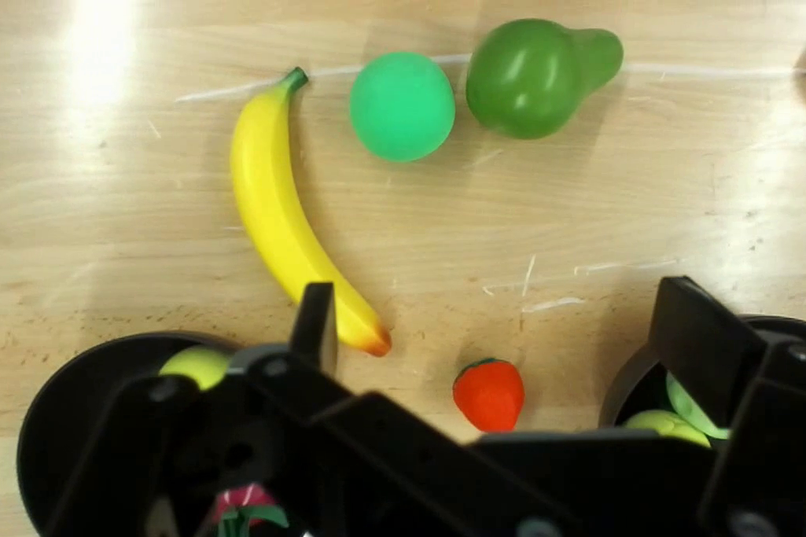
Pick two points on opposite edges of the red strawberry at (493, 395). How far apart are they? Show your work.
True size ≈ 4.7 cm
Endpoints: (452, 395), (524, 395)
Size in the image = 524 - 452 = 72 px
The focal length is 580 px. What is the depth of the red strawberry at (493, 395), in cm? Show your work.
Depth = focal length * true size / size in the image = 580 * 4.7 / 72 = 37.9 cm
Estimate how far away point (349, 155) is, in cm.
37.7
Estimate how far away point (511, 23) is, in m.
0.31
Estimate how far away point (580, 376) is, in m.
0.39
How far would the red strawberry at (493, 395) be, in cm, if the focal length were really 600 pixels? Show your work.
Depth = focal length * true size / size in the image = 600 * 4.7 / 72 = 39.2 cm
